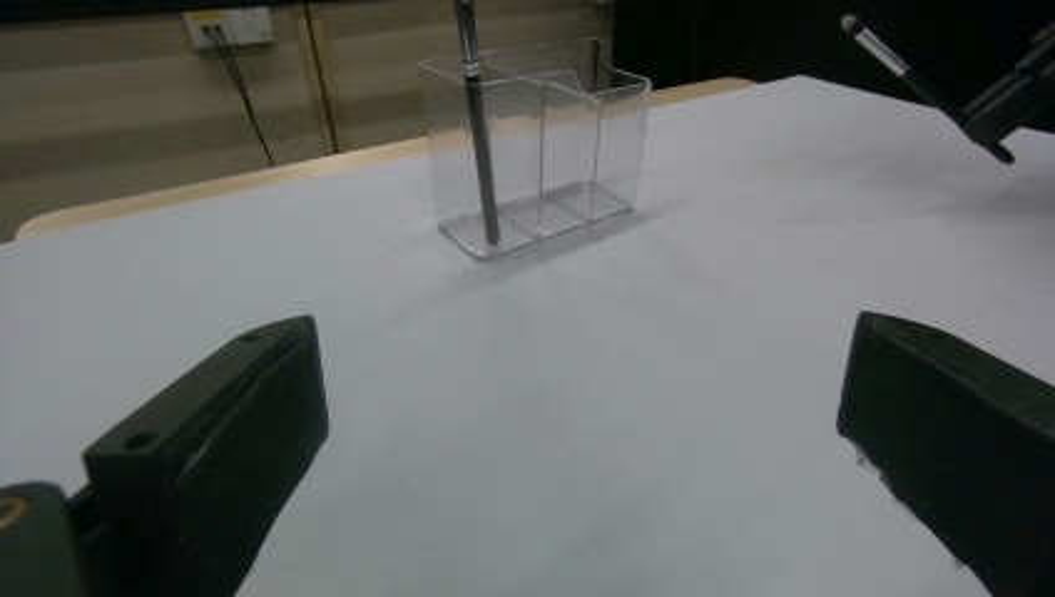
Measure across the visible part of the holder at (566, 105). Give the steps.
True size ≈ 13.1 cm
Opposite edges: (432, 161), (642, 136)
Size in pixels = √((642 − 432)² + (161 − 136)²) = 211 px
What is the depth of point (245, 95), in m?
1.282
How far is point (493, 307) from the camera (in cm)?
28.2
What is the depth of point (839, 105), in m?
0.567
